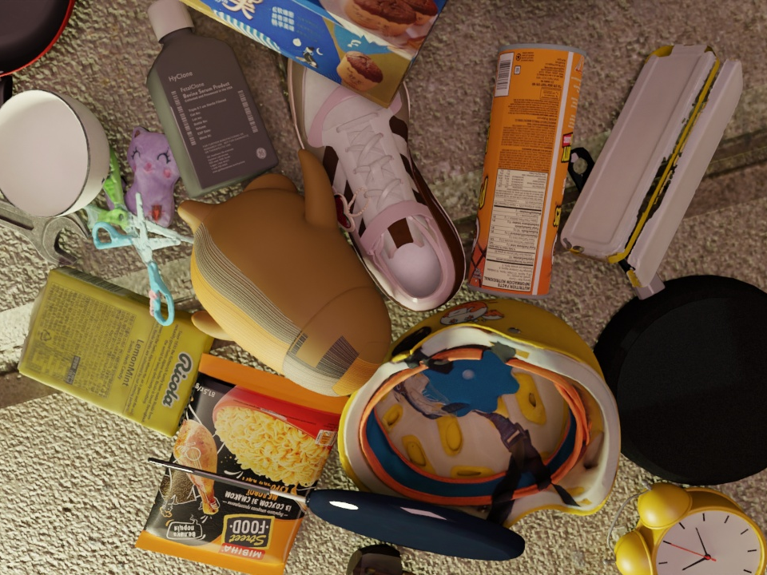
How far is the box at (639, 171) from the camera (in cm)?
65.1
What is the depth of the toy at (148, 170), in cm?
71.7
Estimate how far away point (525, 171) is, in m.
0.625
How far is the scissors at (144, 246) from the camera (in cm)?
68.3
